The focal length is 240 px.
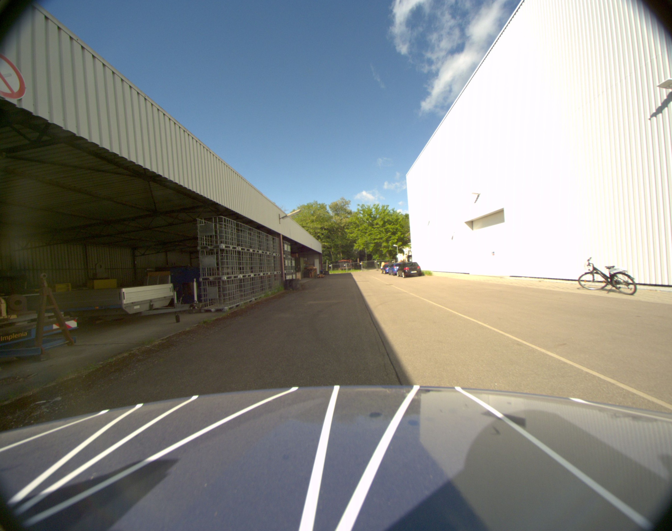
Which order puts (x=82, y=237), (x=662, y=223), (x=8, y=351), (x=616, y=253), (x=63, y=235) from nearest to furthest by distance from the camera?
(x=8, y=351)
(x=662, y=223)
(x=616, y=253)
(x=63, y=235)
(x=82, y=237)

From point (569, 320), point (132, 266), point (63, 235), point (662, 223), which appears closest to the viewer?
point (569, 320)

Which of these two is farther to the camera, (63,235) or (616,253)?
(63,235)

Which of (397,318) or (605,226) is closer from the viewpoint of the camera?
(397,318)

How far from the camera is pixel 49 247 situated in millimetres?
13041

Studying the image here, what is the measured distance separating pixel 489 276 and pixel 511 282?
171 inches

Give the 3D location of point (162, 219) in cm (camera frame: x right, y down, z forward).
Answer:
(-1049, -292, 1419)

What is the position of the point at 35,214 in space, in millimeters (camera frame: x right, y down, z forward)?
(-13465, -2407, 10517)

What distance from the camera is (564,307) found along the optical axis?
22.8ft

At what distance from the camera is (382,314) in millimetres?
7801

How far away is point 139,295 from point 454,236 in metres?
22.3

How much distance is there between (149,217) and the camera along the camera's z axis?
12815 mm

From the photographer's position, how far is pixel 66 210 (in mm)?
10670

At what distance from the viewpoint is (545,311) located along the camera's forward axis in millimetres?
6699

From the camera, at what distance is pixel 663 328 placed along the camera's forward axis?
474 cm

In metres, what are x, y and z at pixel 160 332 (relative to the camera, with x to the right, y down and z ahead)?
(-4.95, 1.78, 6.62)

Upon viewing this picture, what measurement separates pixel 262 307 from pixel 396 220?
4676 cm

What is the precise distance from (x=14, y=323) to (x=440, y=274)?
2553 cm

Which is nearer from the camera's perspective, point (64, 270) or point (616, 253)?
point (616, 253)

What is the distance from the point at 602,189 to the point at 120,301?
16461mm

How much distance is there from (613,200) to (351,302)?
34.4ft

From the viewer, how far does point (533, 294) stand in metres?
9.25

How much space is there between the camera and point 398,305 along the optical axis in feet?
31.1
